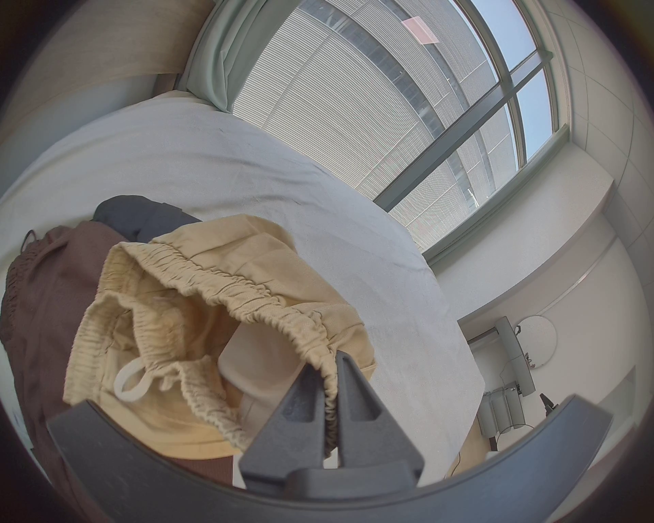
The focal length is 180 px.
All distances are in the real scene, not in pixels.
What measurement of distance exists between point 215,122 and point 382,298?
0.865m

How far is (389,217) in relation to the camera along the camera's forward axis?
4.367 feet

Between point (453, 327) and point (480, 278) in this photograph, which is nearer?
point (453, 327)

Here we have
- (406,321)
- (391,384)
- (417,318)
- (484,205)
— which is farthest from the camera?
(484,205)

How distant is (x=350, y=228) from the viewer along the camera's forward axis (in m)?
0.650

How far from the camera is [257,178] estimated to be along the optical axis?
44.3 centimetres

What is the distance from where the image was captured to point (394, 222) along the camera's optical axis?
1355mm

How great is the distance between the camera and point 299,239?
40.8 centimetres

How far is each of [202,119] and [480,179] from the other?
2.154 m

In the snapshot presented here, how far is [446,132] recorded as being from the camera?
1.009 metres

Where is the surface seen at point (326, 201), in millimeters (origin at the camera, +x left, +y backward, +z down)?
(2, -671, -238)

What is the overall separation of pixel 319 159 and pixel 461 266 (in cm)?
185.2

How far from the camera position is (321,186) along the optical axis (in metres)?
0.740

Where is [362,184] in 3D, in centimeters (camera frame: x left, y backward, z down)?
(-28.0, -130.3, -61.0)

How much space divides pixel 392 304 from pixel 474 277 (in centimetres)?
176.7

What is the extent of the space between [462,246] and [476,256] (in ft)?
0.647

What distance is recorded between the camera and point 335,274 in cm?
41.9

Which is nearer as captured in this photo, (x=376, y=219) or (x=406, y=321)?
(x=406, y=321)

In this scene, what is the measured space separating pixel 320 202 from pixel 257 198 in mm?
277

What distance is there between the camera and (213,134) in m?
0.429

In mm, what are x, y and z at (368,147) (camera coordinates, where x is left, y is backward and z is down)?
(-284, -1073, -788)

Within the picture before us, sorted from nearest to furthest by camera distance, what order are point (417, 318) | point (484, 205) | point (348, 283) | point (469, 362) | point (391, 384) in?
point (391, 384)
point (348, 283)
point (417, 318)
point (469, 362)
point (484, 205)

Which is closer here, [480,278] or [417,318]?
[417,318]
